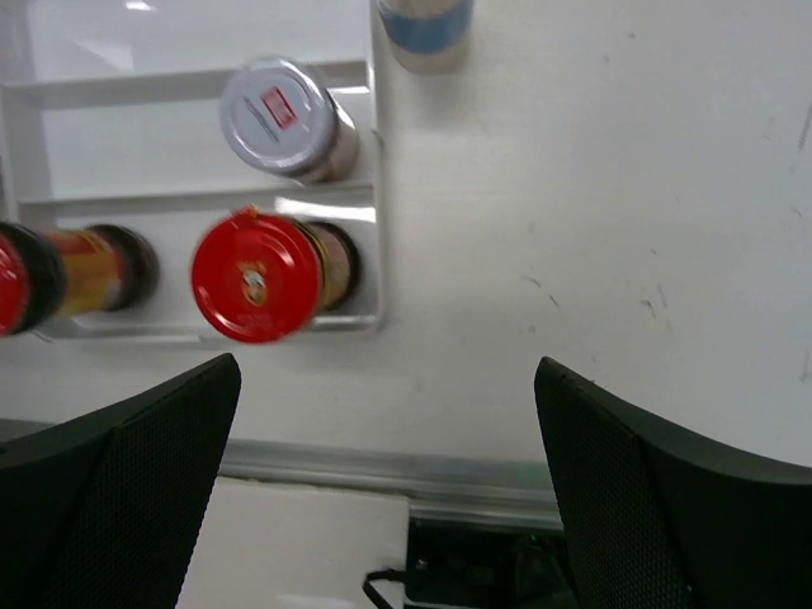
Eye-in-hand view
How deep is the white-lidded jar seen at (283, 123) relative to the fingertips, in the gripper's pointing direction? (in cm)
Approx. 16.9 cm.
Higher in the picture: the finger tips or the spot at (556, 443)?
The finger tips.
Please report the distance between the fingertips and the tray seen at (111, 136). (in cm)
Approx. 35.1 cm.
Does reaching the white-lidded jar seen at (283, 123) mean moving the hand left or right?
Left.
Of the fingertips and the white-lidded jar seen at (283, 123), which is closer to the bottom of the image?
The fingertips.
